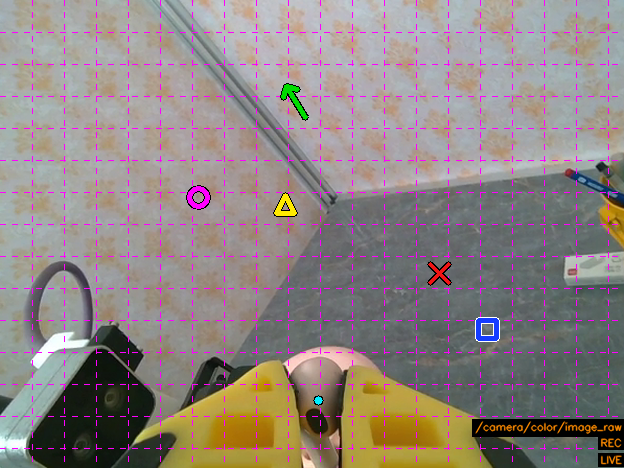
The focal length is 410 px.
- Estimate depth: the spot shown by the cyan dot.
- The camera is 8.5 centimeters from the spot shown by the cyan dot.
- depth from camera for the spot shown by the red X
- 56.2 centimeters.
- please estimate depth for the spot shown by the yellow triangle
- Around 91.4 centimeters.
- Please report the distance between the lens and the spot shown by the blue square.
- 45.5 centimeters, roughly.
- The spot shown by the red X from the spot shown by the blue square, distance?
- Roughly 12.2 centimeters in a straight line.
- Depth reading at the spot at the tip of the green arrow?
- 77.0 centimeters or so.
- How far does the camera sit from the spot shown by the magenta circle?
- Looks like 78.9 centimeters.
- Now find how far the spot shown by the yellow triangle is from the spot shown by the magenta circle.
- I get 20.3 centimeters.
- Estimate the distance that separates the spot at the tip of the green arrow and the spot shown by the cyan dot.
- Approximately 75.5 centimeters.
